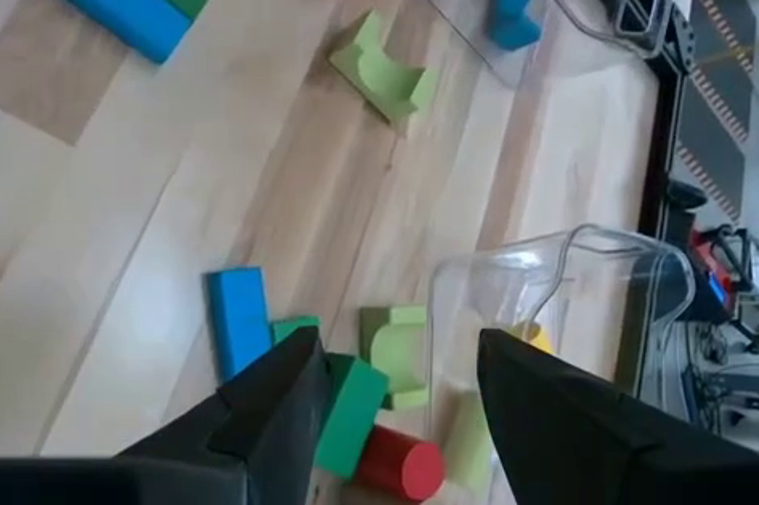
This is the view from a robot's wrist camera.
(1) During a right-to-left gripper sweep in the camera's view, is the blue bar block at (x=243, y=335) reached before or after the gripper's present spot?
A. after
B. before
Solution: A
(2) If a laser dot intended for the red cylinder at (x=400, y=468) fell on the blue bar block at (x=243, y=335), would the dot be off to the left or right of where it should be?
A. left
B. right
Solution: A
